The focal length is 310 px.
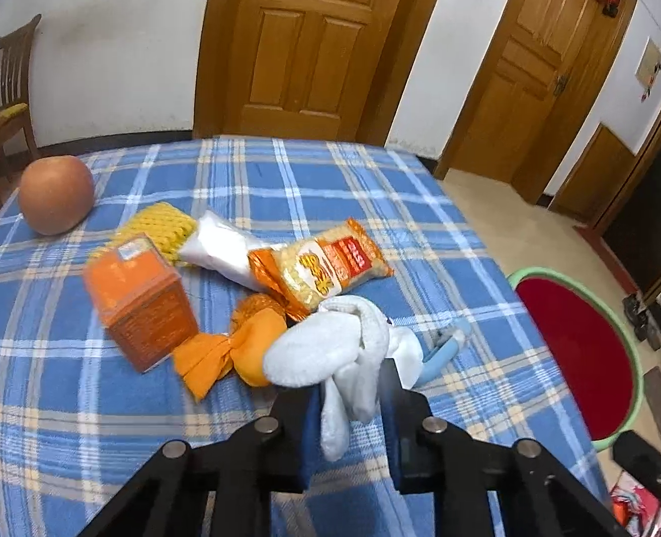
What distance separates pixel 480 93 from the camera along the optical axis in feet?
4.353

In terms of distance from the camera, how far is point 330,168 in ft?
1.077

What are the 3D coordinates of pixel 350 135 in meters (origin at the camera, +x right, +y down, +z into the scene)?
(0.107, -0.773, 1.682)

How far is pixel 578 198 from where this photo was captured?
1.923m

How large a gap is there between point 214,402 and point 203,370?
20 millimetres

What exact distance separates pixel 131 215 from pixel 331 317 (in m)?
0.215

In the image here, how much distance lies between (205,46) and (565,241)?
7.910 feet

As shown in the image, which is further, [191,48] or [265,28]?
[265,28]

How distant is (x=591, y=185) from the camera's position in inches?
71.54

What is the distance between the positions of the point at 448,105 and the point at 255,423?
1.706 meters

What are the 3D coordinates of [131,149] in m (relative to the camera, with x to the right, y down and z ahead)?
(-0.244, -0.147, 0.300)

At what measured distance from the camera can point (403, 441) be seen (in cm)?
7.0

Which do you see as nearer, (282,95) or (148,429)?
(148,429)

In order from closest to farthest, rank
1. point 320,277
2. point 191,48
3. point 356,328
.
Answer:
point 356,328 → point 320,277 → point 191,48

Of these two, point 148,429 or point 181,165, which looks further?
point 181,165

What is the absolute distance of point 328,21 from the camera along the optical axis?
1.185 meters

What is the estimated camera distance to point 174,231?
0.640 feet

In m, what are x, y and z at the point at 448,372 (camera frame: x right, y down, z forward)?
(0.075, 0.066, 0.181)

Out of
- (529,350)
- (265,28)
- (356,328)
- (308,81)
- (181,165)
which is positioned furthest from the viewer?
(308,81)

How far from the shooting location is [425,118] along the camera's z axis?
1.433 metres

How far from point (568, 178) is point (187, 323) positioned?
8.527ft

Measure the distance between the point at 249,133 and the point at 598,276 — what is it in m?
2.415

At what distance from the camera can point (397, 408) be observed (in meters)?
0.084
